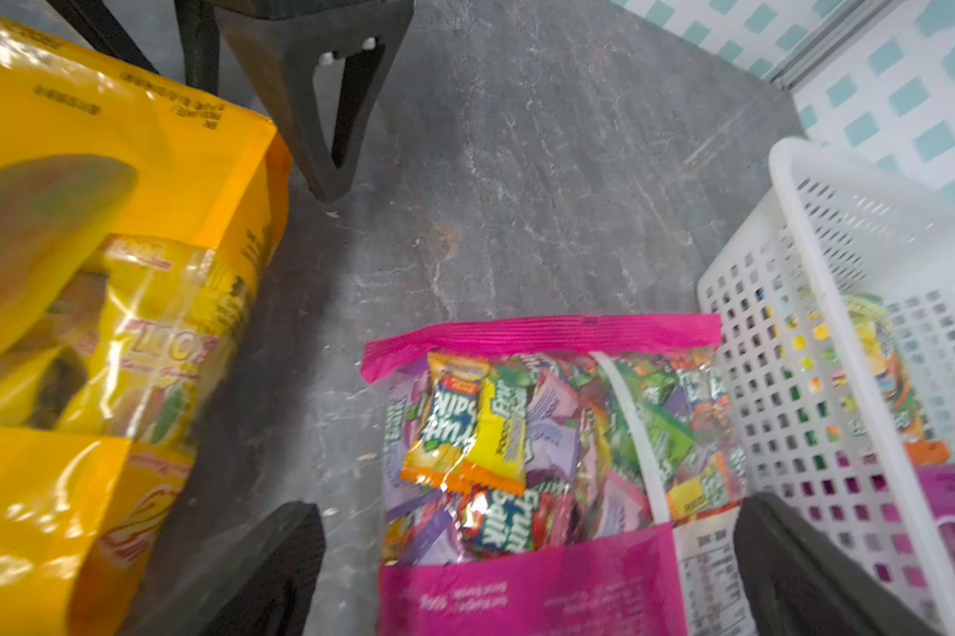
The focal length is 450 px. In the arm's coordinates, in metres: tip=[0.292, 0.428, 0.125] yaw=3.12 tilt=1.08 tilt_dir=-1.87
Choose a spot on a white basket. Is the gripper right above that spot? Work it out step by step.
White basket: pixel (845, 228)
Spot straight below the gripper: (434, 547)
Error right in the picture ≈ 0.276 m
Error up in the picture ≈ 0.197 m
Picture right, in the arm's axes = (cos(yaw), sin(yaw)) = (cos(3.12), sin(3.12)) = (-1.000, 0.022)
Picture up, in the arm's axes = (-sin(yaw), cos(yaw)) = (-0.022, -1.000)
Move = error right * picture right + error up * picture up = 0.276 * (-1.000, 0.022) + 0.197 * (-0.022, -1.000) = (-0.280, -0.191) m
New position = tip + move = (0.292, 0.428) + (-0.280, -0.191) = (0.012, 0.237) m
Length of the move = sqrt((-0.280)^2 + (-0.191)^2) = 0.339 m
Lined up (within 0.02 m)? 0.339 >= 0.02, so no
